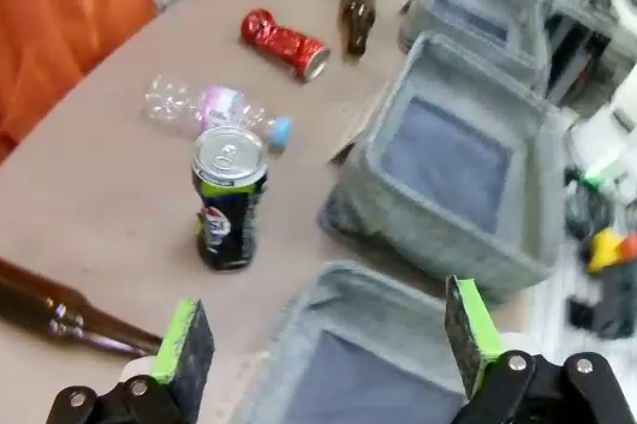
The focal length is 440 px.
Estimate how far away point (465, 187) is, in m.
0.511
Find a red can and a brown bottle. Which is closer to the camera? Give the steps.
Red can: pixel (283, 46), depth ~ 55.4 cm
Brown bottle: pixel (46, 305), depth ~ 29.8 cm
Compare the depths: 29.8 < 55.4
Closer: brown bottle
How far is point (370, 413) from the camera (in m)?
0.345
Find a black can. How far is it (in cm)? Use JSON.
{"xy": [228, 197], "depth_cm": 31.6}
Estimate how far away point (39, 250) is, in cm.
36.6
